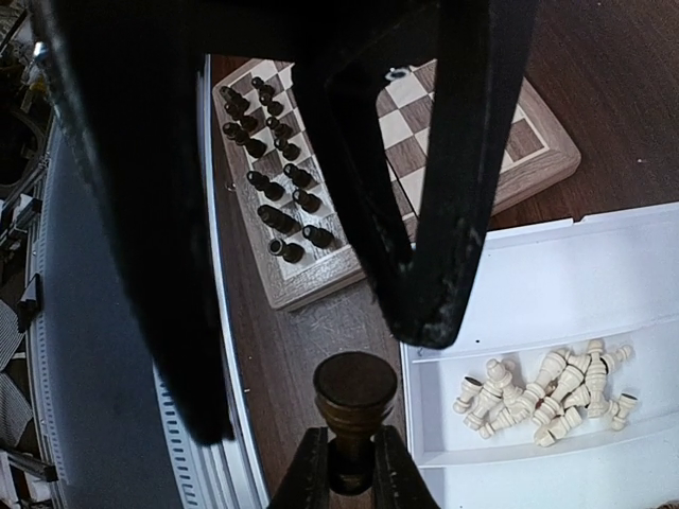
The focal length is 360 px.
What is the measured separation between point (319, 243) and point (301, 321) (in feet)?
0.250

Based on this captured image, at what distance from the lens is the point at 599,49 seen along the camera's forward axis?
258 millimetres

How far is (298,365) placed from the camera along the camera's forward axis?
0.309 meters

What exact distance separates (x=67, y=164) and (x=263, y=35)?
28.90 inches

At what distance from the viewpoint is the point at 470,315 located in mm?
262

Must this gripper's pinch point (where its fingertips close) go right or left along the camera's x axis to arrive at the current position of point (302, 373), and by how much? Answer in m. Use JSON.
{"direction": "left", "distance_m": 0.039}

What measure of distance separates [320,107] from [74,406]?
61.0cm

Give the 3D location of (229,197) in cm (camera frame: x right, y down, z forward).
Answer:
(-12.4, -5.8, 37.3)

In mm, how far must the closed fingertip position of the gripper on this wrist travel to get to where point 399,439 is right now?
17

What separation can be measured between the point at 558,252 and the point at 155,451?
0.473 metres

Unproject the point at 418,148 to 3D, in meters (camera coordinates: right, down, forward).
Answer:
(0.059, -0.083, 0.280)

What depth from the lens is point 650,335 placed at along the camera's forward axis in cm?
20.5

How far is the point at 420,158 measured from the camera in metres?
0.278

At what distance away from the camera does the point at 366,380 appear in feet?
0.225

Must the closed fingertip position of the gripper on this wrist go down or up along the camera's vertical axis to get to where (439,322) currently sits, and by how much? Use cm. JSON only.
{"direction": "up", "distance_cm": 4.2}

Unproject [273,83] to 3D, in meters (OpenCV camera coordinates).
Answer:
(-0.077, -0.181, 0.354)

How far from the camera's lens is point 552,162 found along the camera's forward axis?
240mm

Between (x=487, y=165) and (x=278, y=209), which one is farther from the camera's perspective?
(x=278, y=209)

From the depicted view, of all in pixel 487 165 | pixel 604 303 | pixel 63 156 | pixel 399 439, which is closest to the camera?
pixel 487 165

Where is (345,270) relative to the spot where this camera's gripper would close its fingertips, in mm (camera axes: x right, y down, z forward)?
(-2, -40, 192)

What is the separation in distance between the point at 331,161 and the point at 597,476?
306 mm

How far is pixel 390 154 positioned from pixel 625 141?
215 mm

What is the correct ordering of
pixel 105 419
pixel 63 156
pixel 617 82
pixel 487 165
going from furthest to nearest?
pixel 63 156 > pixel 105 419 > pixel 617 82 > pixel 487 165

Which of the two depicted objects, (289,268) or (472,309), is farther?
(289,268)

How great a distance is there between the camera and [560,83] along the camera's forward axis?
0.883 ft

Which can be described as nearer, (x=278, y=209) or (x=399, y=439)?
(x=399, y=439)

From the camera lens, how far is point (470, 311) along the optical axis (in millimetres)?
263
